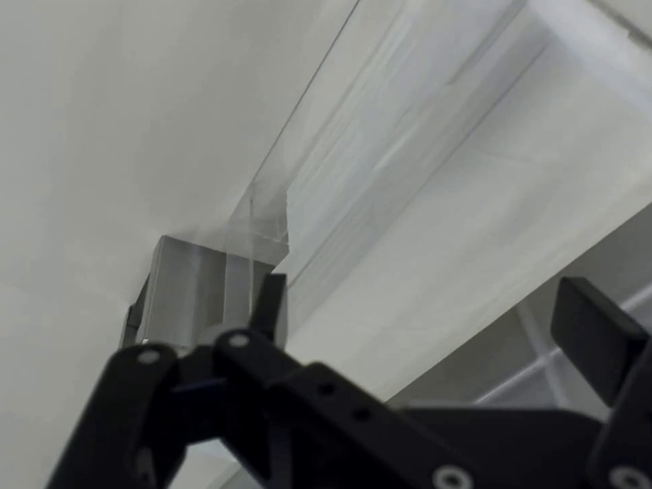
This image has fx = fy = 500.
### Along the viewing direction, how far away is the spot at (255,310) in millimetres?
Along the camera's viewing axis, the spot at (255,310) is 131 millimeters out.

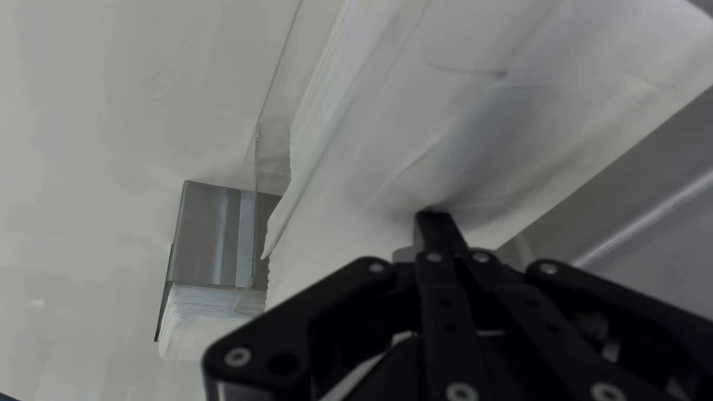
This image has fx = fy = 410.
### Along the viewing direction, how far away is the grey napkin holder at (206,234) in millimetres?
Along the camera's viewing axis, the grey napkin holder at (206,234) is 394 millimeters out.

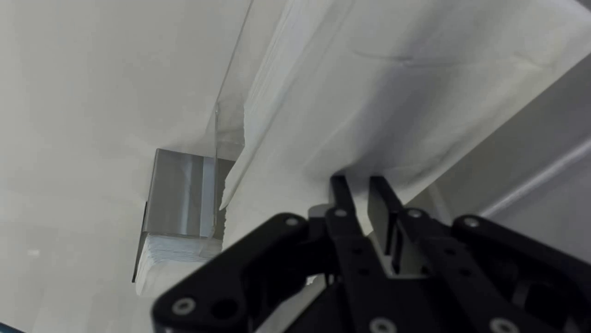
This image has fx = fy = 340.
### Along the viewing direction, how far away is the metal napkin holder at (177,194) in millimetres?
Along the camera's viewing axis, the metal napkin holder at (177,194) is 395 millimeters out.

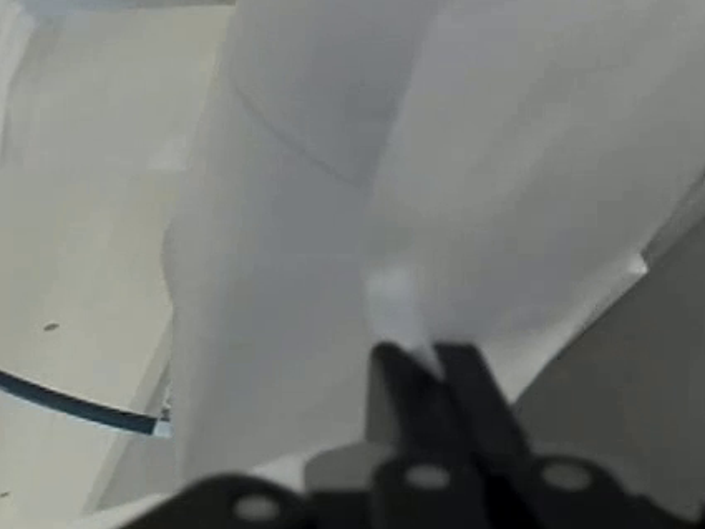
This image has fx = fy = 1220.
### Along the viewing direction, how far away is the spot at (30,30) in millimetres?
Along the camera's viewing axis, the spot at (30,30) is 486 millimeters out.

